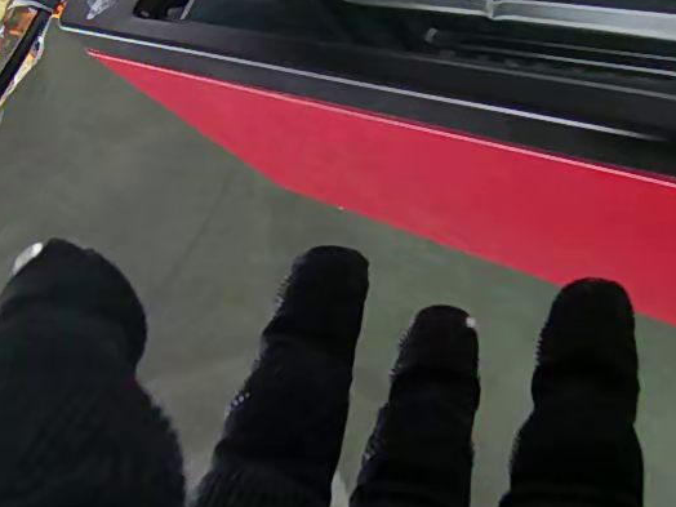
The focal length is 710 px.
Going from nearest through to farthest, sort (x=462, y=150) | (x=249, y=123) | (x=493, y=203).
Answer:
(x=462, y=150) → (x=493, y=203) → (x=249, y=123)

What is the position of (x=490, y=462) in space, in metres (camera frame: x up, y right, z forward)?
(-0.171, 0.127, 0.582)

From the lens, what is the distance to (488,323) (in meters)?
0.614

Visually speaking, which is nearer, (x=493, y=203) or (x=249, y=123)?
(x=493, y=203)

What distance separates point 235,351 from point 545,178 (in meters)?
0.545

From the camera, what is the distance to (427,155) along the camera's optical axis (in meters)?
0.245

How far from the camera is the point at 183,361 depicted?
737 millimetres

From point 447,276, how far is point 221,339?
24.2 centimetres

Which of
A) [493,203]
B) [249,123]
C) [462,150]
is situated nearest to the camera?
[462,150]

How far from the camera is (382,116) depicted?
23.5cm

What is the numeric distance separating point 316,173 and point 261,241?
0.388 meters

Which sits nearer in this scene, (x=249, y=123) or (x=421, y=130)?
(x=421, y=130)

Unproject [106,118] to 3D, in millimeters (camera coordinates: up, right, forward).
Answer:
(174, -294, 910)

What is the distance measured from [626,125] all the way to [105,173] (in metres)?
0.801

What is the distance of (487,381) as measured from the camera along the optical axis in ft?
1.974

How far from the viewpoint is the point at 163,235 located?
0.810m

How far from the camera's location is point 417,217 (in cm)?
35.3

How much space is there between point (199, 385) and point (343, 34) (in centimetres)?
43.3

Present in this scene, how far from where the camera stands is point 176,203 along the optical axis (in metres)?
0.817

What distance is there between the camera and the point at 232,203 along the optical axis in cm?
78.2

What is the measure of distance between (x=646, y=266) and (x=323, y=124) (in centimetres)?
13.1

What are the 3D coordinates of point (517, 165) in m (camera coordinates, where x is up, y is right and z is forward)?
(0.027, 0.055, 0.212)
